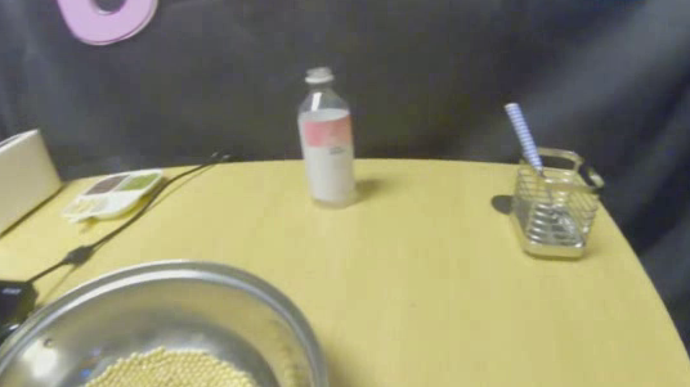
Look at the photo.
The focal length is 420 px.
Let me check the distance from pixel [457, 32] to pixel [128, 284]. Use cm. No need to be exact. -> I'd say 54 centimetres.
Distance of pixel [590, 220] relative to pixel [67, 210] (cm)? No need to be exact. -> Approximately 73 centimetres.
Which is closer to where the photo was taken from, pixel [171, 64] or pixel [261, 302]? -> I'd say pixel [261, 302].
